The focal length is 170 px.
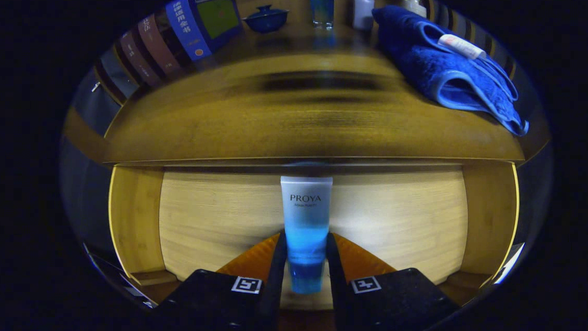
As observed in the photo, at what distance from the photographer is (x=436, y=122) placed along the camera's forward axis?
0.259 ft

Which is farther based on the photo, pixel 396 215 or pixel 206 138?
pixel 396 215

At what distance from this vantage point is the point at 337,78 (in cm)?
10.6

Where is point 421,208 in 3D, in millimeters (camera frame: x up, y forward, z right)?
(-62, 165, 161)

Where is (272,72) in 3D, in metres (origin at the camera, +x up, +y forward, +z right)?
(0.088, 0.120, -0.019)

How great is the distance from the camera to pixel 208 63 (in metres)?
0.16

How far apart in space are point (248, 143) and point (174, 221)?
22.8cm

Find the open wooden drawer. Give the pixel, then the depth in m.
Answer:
(210, 220), 0.200 m

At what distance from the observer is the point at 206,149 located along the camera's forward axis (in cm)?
9.6

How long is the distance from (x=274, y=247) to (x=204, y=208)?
14.4cm

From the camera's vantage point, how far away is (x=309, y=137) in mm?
88

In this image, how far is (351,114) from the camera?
0.09 m

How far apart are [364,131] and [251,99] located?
0.08 m

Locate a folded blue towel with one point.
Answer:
[449, 75]

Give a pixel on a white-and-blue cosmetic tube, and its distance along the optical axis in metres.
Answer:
[306, 220], 0.115 metres

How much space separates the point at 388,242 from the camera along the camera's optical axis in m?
0.16

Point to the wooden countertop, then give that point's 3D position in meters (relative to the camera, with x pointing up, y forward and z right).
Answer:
(283, 121), at (0.029, 0.095, -0.006)

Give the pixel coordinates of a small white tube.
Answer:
(462, 47)

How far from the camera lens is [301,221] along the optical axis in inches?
4.55

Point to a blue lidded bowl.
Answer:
(266, 18)

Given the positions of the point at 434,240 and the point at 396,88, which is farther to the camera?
the point at 434,240

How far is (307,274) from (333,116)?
0.464ft

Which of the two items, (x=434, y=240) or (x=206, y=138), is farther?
(x=434, y=240)
